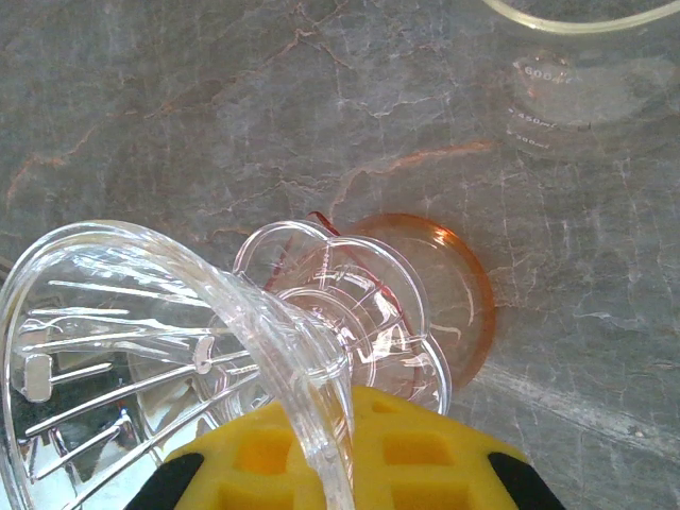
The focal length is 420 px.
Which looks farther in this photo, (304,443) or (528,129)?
(528,129)

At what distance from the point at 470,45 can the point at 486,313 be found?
137 mm

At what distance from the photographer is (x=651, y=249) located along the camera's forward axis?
0.591 feet

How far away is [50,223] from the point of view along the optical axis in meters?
0.405

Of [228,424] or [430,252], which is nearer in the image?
[228,424]

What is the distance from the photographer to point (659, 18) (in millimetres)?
172

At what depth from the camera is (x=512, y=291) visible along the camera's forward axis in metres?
0.209

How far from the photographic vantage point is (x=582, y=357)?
0.197 m

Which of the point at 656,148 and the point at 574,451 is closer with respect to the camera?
the point at 656,148

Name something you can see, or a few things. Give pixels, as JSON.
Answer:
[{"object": "clear dripper", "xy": [117, 340]}]

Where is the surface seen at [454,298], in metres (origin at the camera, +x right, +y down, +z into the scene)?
(0.059, 0.025, 0.223)

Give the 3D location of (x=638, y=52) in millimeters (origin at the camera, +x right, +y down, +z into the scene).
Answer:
(125, -85, 176)

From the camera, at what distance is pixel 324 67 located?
0.247 metres

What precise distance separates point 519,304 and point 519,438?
0.233 feet

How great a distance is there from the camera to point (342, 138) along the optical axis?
0.246 m

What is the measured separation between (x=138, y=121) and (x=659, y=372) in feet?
1.223

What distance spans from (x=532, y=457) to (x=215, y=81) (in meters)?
0.302

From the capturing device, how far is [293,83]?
25.8 cm
